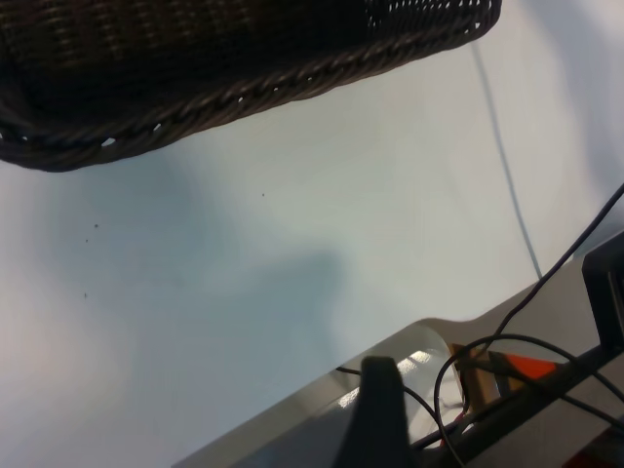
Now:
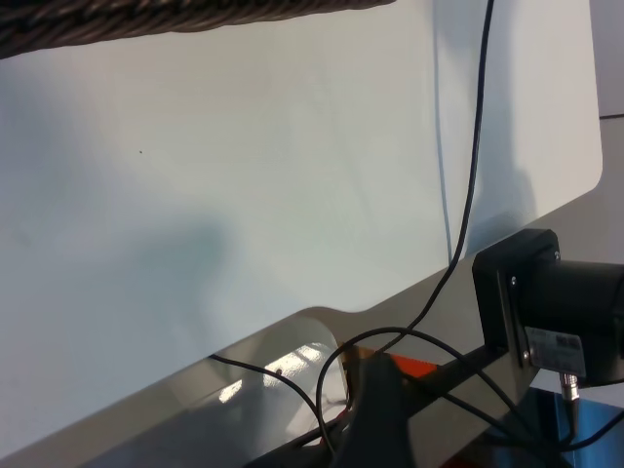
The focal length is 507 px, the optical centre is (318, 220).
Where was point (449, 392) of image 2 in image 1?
[567, 393]
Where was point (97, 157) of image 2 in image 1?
[228, 205]
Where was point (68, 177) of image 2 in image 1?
[208, 225]
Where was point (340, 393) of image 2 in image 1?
[456, 396]
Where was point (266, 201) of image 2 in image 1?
[372, 224]
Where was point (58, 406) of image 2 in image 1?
[216, 418]
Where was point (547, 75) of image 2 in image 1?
out of view
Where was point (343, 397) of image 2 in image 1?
[459, 400]
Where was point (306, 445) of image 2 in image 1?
[427, 447]
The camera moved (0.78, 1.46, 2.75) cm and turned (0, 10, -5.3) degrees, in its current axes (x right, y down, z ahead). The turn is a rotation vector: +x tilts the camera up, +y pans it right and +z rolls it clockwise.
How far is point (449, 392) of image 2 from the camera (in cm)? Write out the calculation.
Same point in image 1: (567, 393)
Lens distortion: small
Corrected for the turn = (567, 393) rotated by (0, -10, 5.3) degrees = (450, 399)
Shift in y = 399 − 392 = 7 px, too small to triangulate
Estimated depth ≈ 36.1 cm
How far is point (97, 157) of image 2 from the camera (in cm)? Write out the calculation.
Same point in image 1: (228, 205)
Lens distortion: small
Corrected for the turn = (228, 205) rotated by (0, -10, 5.3) degrees = (135, 191)
Shift in x = 135 − 97 = 38 px
Pixels from centre = 135 − 318 = -183 px
Depth = (focal length × move right − pixels from centre × move ahead) / shift = (507 × 0.78 − (-183) × 2.75) / 38 = (395.46 − (-503.25)) / 38 = 898.71 / 38 = 23.7 cm
